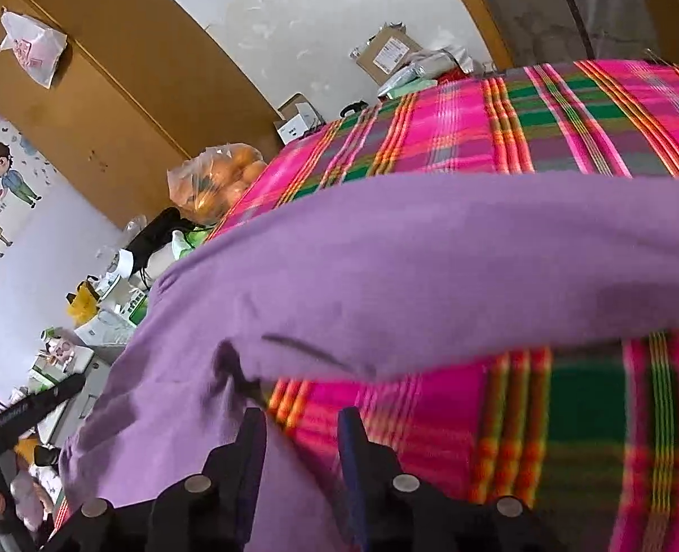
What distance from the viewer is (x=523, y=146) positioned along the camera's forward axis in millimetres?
244

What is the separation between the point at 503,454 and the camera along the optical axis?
0.372 feet

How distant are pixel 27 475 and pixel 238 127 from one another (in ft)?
4.384

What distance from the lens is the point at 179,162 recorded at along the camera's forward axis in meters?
1.071

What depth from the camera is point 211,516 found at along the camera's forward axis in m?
0.062

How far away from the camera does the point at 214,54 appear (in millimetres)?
1188

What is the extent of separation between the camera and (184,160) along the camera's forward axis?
106.2cm

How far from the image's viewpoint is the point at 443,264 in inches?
7.53

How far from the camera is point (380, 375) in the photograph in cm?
17.0

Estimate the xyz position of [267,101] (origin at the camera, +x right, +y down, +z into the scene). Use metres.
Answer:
(-0.303, -0.804, 1.413)

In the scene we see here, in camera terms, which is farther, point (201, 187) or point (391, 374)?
point (201, 187)

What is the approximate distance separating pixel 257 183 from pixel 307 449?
0.479 metres

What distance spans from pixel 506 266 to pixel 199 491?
0.537 feet

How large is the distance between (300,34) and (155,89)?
1.940 ft

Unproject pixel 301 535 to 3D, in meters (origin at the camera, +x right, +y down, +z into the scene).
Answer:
(-0.014, 0.110, 0.117)

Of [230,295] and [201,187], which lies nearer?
[230,295]

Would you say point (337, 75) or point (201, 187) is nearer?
point (201, 187)
